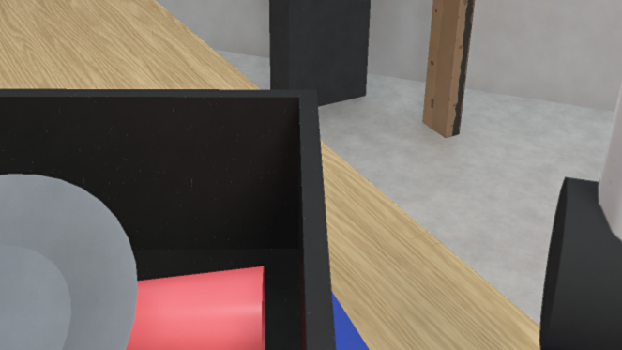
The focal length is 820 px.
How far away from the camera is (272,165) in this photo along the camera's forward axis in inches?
21.40

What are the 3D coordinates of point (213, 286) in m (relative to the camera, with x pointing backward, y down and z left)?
(-0.436, 0.059, 0.051)

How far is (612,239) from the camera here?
0.278 metres

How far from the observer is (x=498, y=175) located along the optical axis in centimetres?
235.3

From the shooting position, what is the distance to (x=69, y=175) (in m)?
0.543

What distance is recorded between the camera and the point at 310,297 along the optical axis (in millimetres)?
347

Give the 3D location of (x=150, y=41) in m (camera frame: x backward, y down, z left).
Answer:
(-0.927, -0.150, 0.180)

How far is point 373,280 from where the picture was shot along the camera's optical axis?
55.6cm

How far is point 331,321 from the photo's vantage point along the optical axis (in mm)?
334

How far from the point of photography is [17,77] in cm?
83.7

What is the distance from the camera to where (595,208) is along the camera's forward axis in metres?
0.286

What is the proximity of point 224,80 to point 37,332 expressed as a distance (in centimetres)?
45.3

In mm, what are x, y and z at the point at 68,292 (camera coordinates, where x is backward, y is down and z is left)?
(-435, 62, 127)
